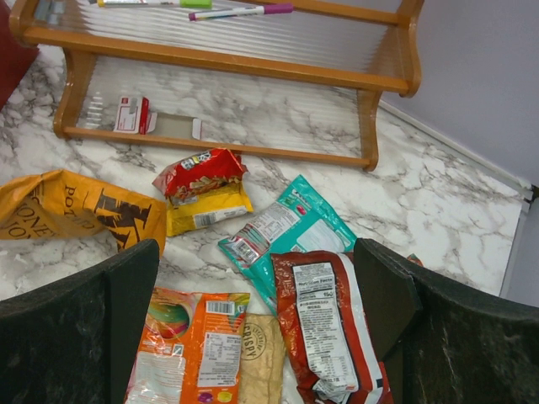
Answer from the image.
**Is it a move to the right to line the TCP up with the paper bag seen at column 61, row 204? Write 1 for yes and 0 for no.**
0

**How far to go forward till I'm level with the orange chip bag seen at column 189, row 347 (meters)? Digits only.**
0.034

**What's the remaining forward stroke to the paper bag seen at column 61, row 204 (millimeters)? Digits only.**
141

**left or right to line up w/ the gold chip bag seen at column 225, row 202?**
left

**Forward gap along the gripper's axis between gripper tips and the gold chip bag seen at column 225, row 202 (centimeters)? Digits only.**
22.0

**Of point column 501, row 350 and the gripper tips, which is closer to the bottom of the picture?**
point column 501, row 350

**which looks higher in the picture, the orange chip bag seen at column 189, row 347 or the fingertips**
the fingertips

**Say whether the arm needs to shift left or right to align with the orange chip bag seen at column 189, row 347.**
left

